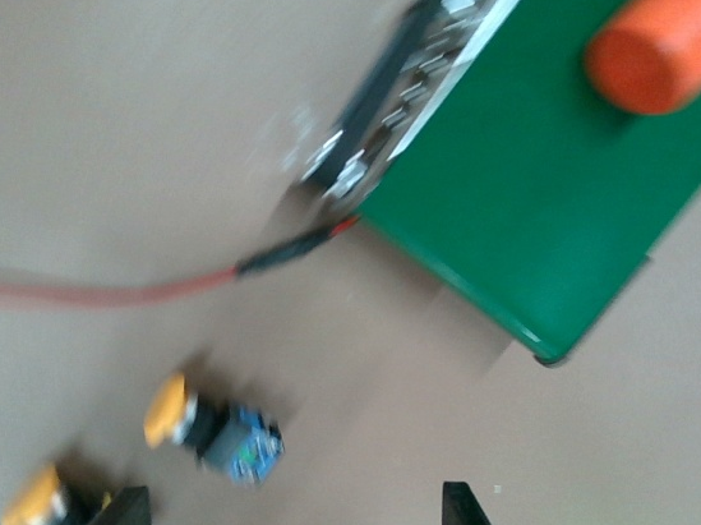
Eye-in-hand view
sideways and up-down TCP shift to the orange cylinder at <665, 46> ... 0.154 metres right / 0.170 metres up
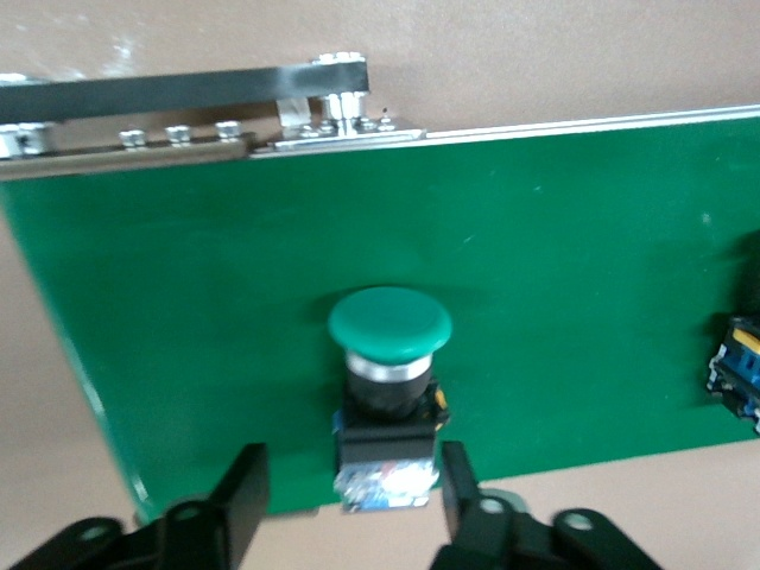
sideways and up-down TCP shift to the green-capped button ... 0.013 metres right / 0.052 metres up
